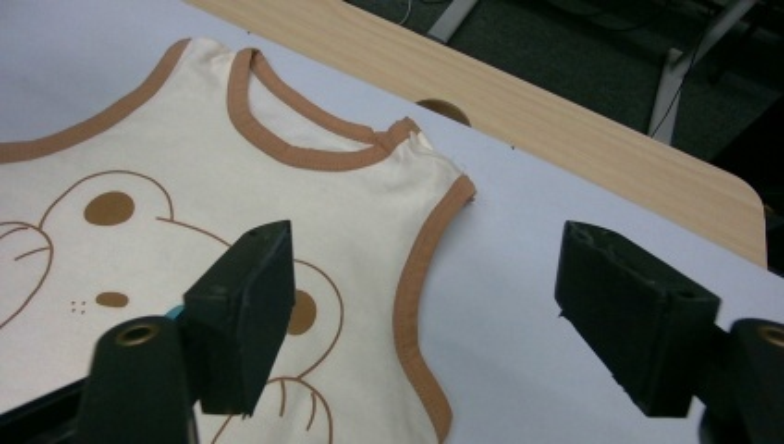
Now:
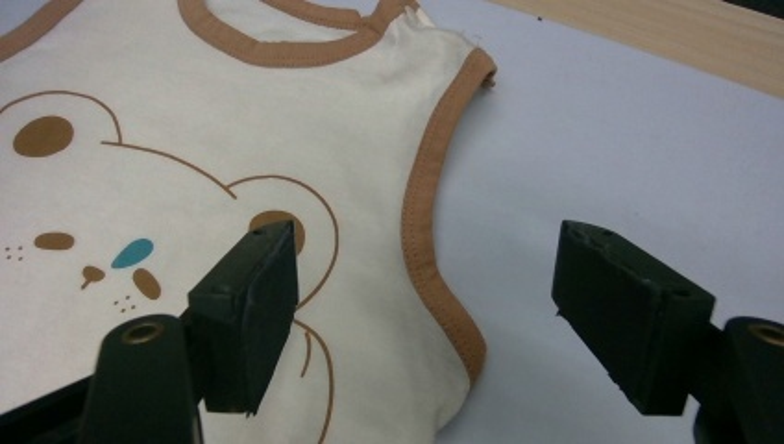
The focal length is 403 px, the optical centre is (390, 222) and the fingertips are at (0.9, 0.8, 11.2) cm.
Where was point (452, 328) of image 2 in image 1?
[427, 398]
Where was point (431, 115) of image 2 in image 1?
[423, 223]
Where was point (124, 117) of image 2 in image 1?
[177, 198]
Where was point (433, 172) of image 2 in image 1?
[421, 270]
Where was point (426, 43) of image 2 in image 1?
[424, 165]
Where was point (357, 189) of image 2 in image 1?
[361, 278]
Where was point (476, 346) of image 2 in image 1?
[444, 414]
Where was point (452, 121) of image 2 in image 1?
[439, 230]
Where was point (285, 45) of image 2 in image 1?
[312, 151]
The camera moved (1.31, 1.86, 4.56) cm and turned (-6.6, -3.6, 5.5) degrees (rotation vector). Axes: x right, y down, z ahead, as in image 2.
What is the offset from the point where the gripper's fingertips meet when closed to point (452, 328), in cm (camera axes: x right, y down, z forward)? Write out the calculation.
Same point in image 1: (427, 398)
Lens distortion: small
With the camera's turn undone = (427, 398) rotated by (6.6, 3.6, -5.5) degrees = (465, 341)
Parallax in x = 465 - 452 = 13 px
Pixels from centre = 465 - 390 = 75 px
Depth = (focal length × move right - pixels from centre × move ahead) / parallax = (403 × 1.31 - 75 × 4.56) / 13 = (527.93 - 342) / 13 = 185.93 / 13 = 14.3 cm
Right of the camera = (x - centre x) × depth / focal length = (452 - 390) × 14.3 / 403 = 2.2 cm
Down from the camera = (y - centre y) × depth / focal length = (328 - 222) × 14.3 / 403 = 3.8 cm
From the fingertips = (right, down, depth) - fingertips = (2.2, 3.8, 14.3) - (0.9, 0.8, 11.2) = (1.3, 3.0, 3.1) cm
Between the fingers? no
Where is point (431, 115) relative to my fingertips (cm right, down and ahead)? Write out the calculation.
Same point in image 1: (423, 223)
Lens distortion: small
With the camera's turn undone = (423, 223) rotated by (6.6, 3.6, -5.5) degrees = (447, 172)
Parallax in y = 172 - 115 = 57 px
Pixels from centre = 172 - 222 = -50 px
Depth = (focal length × move down - pixels from centre × move ahead) / parallax = (403 × 1.86 - (-50) × 4.56) / 57 = (749.58 - (-228)) / 57 = 977.58 / 57 = 17.2 cm
Right of the camera = (x - centre x) × depth / focal length = (431 - 390) × 17.2 / 403 = 1.7 cm
Down from the camera = (y - centre y) × depth / focal length = (115 - 222) × 17.2 / 403 = -4.6 cm
From the fingertips = (right, down, depth) - fingertips = (1.7, -4.6, 17.2) - (0.9, 0.8, 11.2) = (0.8, -5.4, 6.0) cm
Between the fingers? no
